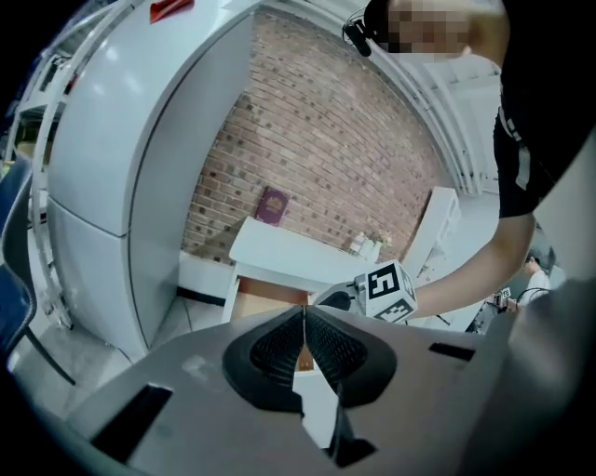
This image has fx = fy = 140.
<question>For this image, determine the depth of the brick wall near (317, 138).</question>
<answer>Estimated at 32.0 inches.</answer>
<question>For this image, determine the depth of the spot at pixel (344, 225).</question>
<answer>Estimated at 43.0 inches.</answer>
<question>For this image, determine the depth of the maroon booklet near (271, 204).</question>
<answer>Estimated at 32.5 inches.</answer>
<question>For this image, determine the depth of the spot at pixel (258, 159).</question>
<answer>Estimated at 29.7 inches.</answer>
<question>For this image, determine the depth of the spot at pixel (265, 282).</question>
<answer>Estimated at 18.7 inches.</answer>
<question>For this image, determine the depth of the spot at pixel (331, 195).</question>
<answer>Estimated at 38.4 inches.</answer>
